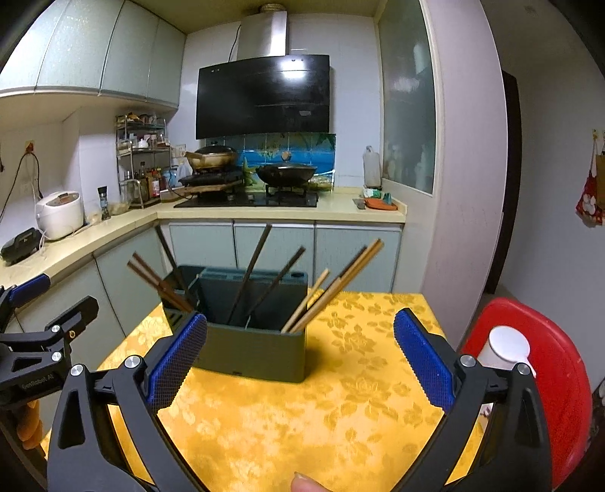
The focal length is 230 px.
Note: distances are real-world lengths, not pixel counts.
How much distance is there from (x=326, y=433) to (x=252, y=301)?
0.22m

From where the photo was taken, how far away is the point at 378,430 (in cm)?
23.3

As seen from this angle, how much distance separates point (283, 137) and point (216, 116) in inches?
17.81

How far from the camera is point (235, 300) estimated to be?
0.31 meters

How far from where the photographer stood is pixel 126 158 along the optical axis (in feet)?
3.50

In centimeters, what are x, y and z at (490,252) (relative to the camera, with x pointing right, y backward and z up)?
(72.2, -66.7, -1.4)

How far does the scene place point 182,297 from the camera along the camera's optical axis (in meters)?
0.27

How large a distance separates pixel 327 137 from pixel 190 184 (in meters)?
0.87

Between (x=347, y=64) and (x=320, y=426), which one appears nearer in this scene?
(x=320, y=426)

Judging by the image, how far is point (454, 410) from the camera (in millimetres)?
43

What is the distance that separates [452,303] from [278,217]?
80.1 centimetres

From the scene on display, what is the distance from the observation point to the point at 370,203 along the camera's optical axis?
1.01 m

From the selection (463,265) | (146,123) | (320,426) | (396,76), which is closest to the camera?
(320,426)

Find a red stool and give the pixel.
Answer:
[548,378]

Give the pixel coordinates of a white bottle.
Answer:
(507, 347)

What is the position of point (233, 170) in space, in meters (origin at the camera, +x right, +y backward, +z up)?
(-0.386, -1.253, 0.449)

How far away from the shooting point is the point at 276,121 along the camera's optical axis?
1.22m

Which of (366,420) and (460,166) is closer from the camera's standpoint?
(366,420)

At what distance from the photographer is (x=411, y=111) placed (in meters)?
0.79
